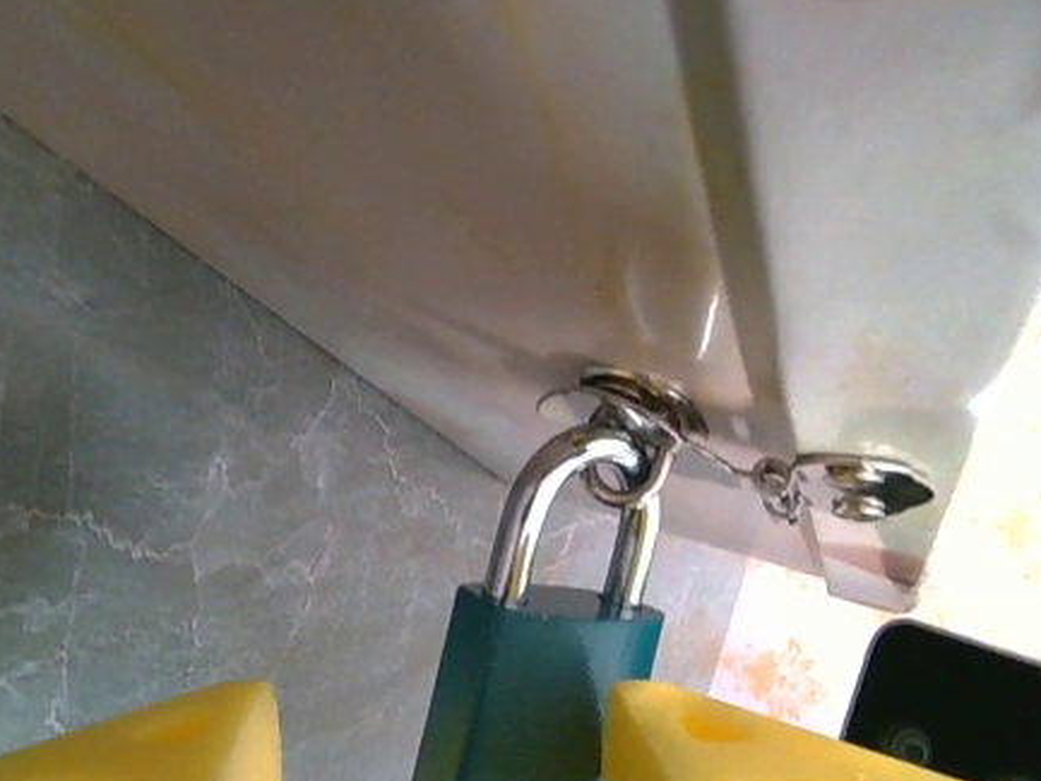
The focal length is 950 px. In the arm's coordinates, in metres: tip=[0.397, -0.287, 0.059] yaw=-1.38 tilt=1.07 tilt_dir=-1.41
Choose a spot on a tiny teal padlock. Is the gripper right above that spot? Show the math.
Tiny teal padlock: at (532, 662)
Spot straight below the gripper: (440, 726)
Error right in the image ≈ 0.004 m
Error up in the image ≈ 0.009 m
Image right, in the arm's axes = (cos(yaw), sin(yaw)) = (cos(-1.38), sin(-1.38)) = (0.190, -0.982)
Image up, in the arm's axes = (-sin(yaw), cos(yaw)) = (0.982, 0.190)
Move = error right × image right + error up × image up = 0.004 × (0.190, -0.982) + 0.009 × (0.982, 0.190) = (0.010, -0.002) m
Target = tip + move = (0.397, -0.287) + (0.010, -0.002) = (0.407, -0.289) m
Distance to move = √(0.010² + (-0.002)²) = 0.010 m
Lined up (within 0.02 m)? 0.010 < 0.02, so yes
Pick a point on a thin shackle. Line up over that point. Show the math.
Thin shackle: at (580, 448)
Spot straight below the gripper: (440, 726)
Error right in the image ≈ 0.016 m
Error up in the image ≈ 0.025 m
Image right, in the arm's axes = (cos(yaw), sin(yaw)) = (cos(-1.38), sin(-1.38)) = (0.190, -0.982)
Image up, in the arm's axes = (-sin(yaw), cos(yaw)) = (0.982, 0.190)
Move = error right × image right + error up × image up = 0.016 × (0.190, -0.982) + 0.025 × (0.982, 0.190) = (0.028, -0.011) m
Target = tip + move = (0.397, -0.287) + (0.028, -0.011) = (0.425, -0.298) m
Distance to move = √(0.028² + (-0.011)²) = 0.030 m
Lined up before moving (within 0.02 m)? 0.030 ≥ 0.02, so no
